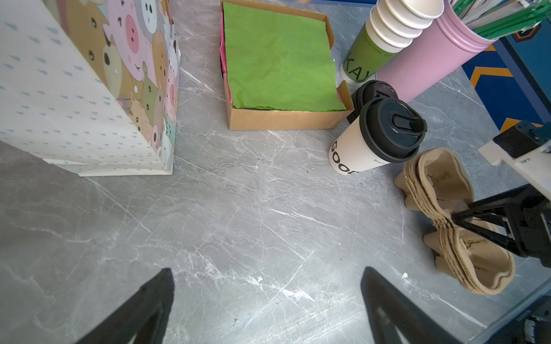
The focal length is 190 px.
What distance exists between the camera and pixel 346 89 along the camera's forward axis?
1.114 ft

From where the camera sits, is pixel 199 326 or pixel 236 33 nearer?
pixel 199 326

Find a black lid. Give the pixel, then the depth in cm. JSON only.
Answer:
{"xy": [392, 131], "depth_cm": 24.2}

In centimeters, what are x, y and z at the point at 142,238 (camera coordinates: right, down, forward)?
(-16.3, 8.4, 24.8)

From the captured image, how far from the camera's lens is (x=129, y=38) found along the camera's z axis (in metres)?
0.15

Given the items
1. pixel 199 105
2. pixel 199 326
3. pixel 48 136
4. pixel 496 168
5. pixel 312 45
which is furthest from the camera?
pixel 496 168

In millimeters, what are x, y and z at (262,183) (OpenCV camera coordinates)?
(-11, 22, 308)

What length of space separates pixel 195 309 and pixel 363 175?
13.03 inches

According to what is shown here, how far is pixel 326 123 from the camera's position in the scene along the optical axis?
1.140 ft

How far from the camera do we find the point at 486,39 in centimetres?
30.2

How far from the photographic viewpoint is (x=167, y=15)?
0.813ft

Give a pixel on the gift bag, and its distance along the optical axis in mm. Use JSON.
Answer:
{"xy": [75, 103], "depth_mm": 126}

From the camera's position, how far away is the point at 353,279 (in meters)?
0.30

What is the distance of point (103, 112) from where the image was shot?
5.41 inches

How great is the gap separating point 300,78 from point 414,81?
25.0 cm

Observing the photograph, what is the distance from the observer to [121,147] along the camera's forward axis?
18.2 cm

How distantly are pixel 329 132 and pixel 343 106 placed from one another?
2.18 inches

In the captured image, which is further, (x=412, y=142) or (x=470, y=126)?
(x=470, y=126)

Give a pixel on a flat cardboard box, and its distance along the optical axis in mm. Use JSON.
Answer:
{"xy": [283, 121], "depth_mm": 314}

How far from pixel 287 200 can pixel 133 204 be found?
21.5 centimetres
